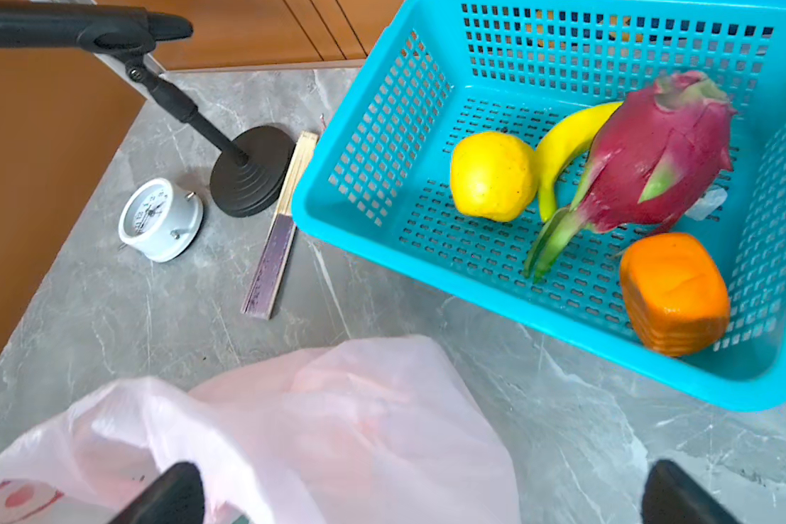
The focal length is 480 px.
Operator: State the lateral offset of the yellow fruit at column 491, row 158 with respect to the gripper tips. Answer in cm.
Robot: 6.0 cm right to line up with the yellow fruit at column 491, row 158.
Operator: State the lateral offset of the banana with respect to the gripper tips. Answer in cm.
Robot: 12.9 cm right to line up with the banana.
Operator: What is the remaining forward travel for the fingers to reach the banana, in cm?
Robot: 32.8 cm forward.
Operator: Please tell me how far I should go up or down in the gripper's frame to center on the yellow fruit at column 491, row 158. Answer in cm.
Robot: For the arm to point straight at the yellow fruit at column 491, row 158, its up/down shift in the gripper's frame is 4.9 cm down.
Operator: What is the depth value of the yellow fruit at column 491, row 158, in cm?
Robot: I'd estimate 38.1 cm.
